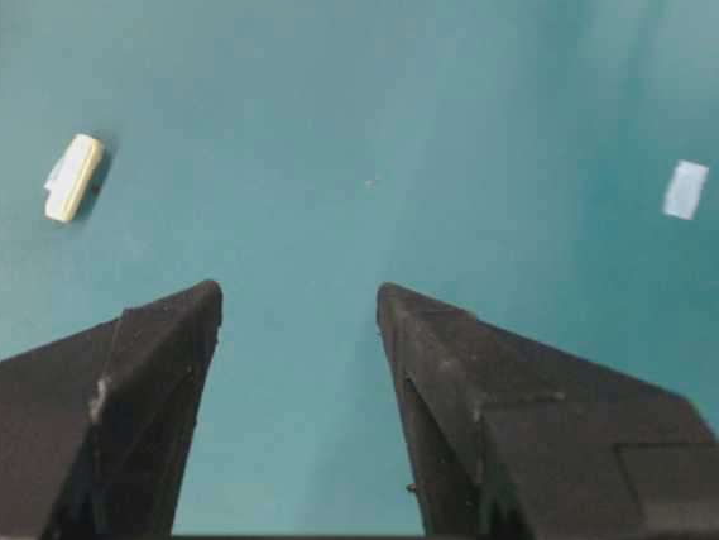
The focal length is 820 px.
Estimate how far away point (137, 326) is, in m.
0.121
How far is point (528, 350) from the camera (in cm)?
10.6
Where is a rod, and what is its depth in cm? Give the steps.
Location: (73, 177)
Edge pixels: (57, 221), (95, 136)
Size in pixels = √((95 − 57)² + (221 − 136)²) = 93 px
Physical size ≈ 2.5 cm
Depth = focal length × physical size / size in pixels = 820 × 2.5 / 93 = 22.0 cm
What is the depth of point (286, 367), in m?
0.235
